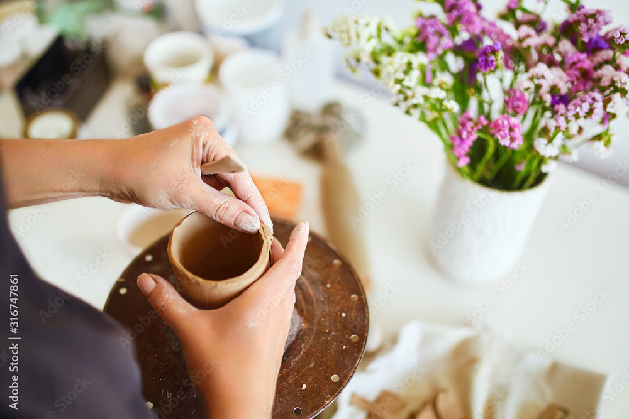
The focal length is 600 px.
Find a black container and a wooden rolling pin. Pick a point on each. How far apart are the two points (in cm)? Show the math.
Black container: at (65, 79), depth ~ 84.0 cm
Wooden rolling pin: at (342, 210), depth ~ 73.3 cm
Gap in the image plane ~ 42.8 cm
Depth gap = 84.0 - 73.3 = 10.7 cm
Distance = sqrt(gap in the image plane**2 + depth gap**2) = sqrt(42.8**2 + 10.7**2) = 44.1 cm
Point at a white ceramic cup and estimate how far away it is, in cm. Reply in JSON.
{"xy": [257, 94], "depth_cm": 76.6}
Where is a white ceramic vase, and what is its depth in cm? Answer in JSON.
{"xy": [481, 228], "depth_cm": 61.9}
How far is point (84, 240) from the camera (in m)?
0.738
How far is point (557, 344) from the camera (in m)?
0.649
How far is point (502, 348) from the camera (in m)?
0.603
